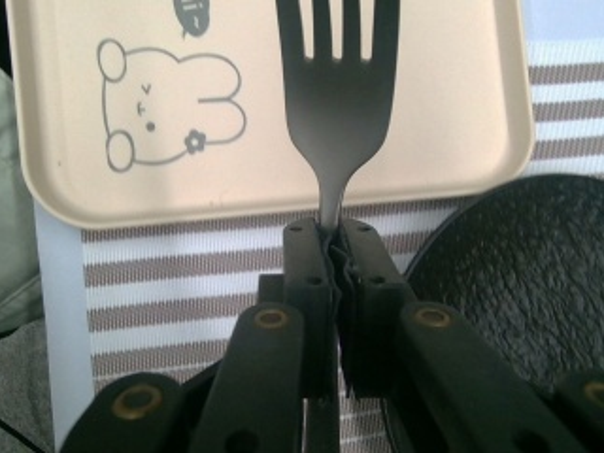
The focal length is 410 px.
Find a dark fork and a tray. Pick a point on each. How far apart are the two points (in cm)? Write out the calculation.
Dark fork: at (342, 85), depth ≈ 9.6 cm
Tray: at (40, 142), depth ≈ 20.1 cm
Offset in the image plane ≈ 13.6 cm
Depth offset = 20.1 − 9.6 = 10.5 cm
Distance = √(offset in the image plane² + depth offset²) = √(13.6² + 10.5²) = 17.2 cm
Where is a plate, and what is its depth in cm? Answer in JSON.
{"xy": [570, 274], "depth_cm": 23.3}
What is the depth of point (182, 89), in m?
0.214
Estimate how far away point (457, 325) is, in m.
0.068
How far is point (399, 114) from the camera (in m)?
0.231
